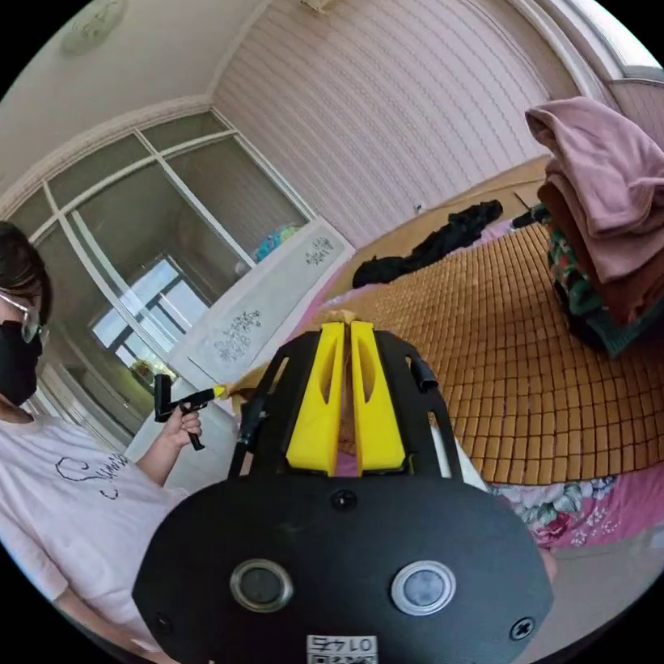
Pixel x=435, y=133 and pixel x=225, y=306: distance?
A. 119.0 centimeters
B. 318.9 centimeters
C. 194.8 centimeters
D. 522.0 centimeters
C
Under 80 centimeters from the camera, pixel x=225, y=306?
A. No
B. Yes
A
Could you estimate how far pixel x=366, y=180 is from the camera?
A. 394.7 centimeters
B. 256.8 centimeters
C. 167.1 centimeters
C
